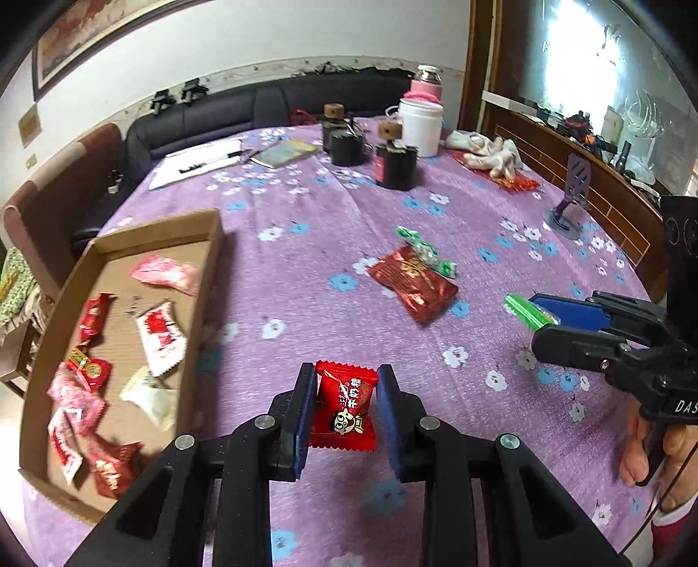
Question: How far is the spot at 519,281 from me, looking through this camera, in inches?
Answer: approximately 9.5in

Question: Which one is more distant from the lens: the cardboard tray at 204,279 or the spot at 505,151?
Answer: the spot at 505,151

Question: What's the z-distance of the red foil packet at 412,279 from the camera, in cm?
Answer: approximately 21.2cm

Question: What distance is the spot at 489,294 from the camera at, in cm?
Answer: approximately 22.9cm

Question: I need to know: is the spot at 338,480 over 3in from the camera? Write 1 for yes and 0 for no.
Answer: 1

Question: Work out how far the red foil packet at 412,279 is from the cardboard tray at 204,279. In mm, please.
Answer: approximately 171mm

